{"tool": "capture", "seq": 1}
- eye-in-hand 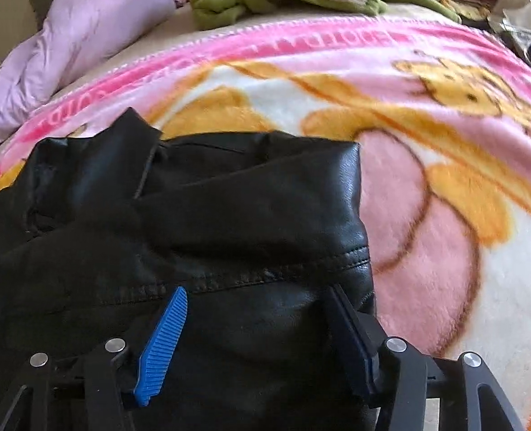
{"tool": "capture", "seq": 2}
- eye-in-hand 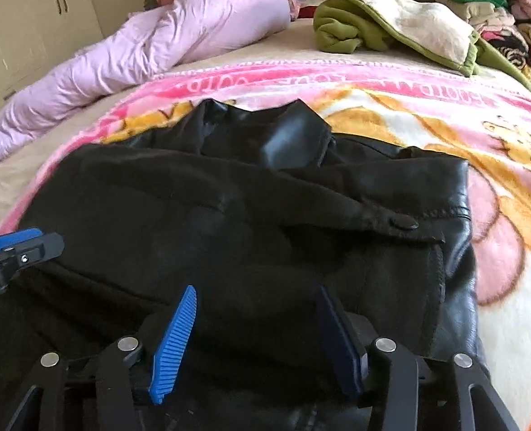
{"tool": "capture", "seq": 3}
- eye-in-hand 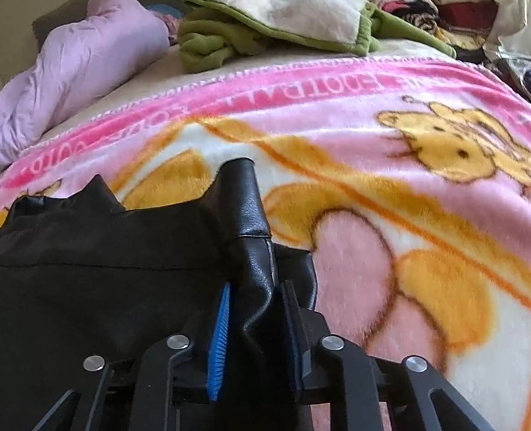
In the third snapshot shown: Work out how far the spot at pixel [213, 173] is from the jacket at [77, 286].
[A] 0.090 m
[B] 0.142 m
B
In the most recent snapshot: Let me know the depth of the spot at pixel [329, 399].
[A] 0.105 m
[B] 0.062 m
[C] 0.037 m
B
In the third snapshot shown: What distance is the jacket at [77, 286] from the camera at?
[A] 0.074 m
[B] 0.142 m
B
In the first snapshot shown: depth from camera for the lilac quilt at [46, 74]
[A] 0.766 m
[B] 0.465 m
B
